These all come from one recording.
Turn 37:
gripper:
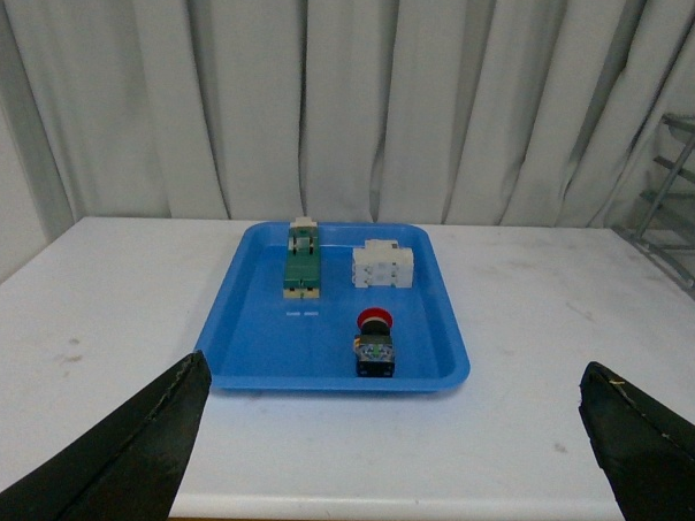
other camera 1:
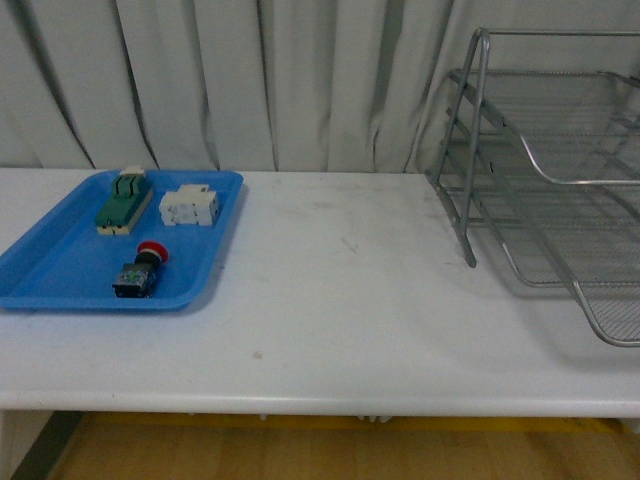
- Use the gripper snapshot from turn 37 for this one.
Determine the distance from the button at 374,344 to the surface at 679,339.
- Approx. 356 millimeters
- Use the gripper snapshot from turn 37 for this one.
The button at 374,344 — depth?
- Approx. 449 millimeters
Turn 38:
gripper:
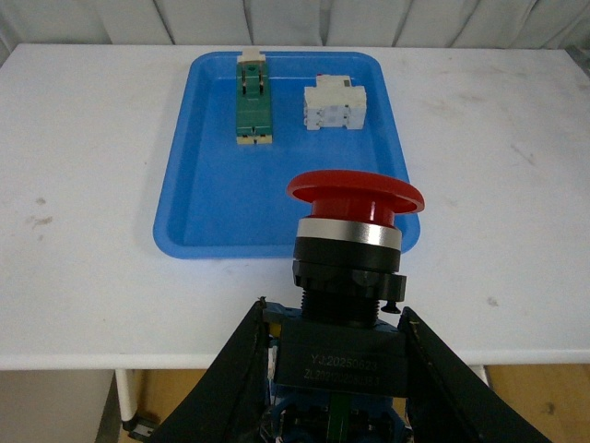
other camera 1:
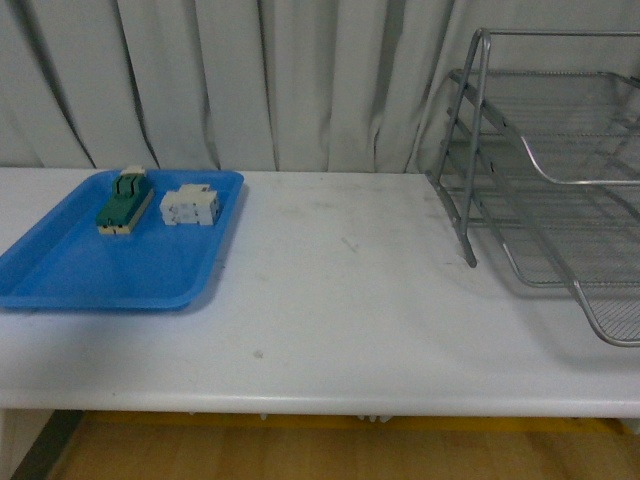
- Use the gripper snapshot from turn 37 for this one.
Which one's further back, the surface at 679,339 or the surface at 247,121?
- The surface at 247,121
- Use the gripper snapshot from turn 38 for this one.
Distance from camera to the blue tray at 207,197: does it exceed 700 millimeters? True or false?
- False
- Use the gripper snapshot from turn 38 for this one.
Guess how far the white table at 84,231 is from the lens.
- Approx. 391 millimeters
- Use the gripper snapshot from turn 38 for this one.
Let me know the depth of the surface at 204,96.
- Approx. 495 millimeters
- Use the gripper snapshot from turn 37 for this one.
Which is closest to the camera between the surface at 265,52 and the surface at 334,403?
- The surface at 334,403
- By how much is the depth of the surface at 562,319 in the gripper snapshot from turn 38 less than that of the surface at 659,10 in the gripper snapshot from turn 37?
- 216 millimeters
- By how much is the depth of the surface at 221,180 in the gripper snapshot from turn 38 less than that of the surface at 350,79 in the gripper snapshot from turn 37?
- 177 millimeters
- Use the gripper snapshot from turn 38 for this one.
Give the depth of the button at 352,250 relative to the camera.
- Approx. 86 millimeters
